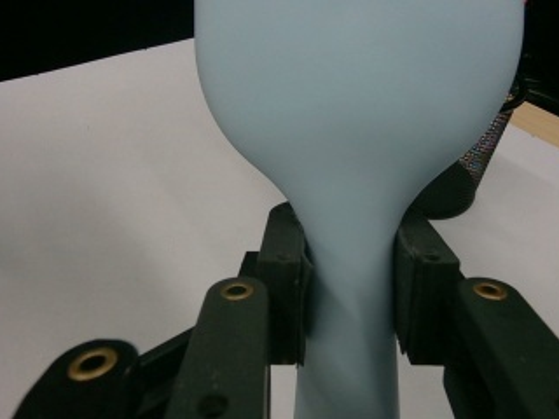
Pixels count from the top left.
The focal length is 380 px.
Input: How far off is point (320, 164) from whoever took this picture? Use mm.
Output: Around 85 mm
Input: How far is point (278, 168) from me, looking through this camera? Use mm.
Output: Around 89 mm
Input: the depth at point (455, 75)? Use mm.
Output: Around 76 mm
Input: Which lies at the greater depth: point (30, 311) or point (364, 128)?
Output: Point (30, 311)
Input: What's the z-distance of point (484, 18) from the camera? Use mm.
Output: Around 73 mm
Input: How far back from the lens is point (46, 25)? Use mm.
Output: Around 685 mm
Input: I need the actual distance from point (484, 18) to point (364, 128), not the on-screen one. Use mm.
Output: Around 32 mm
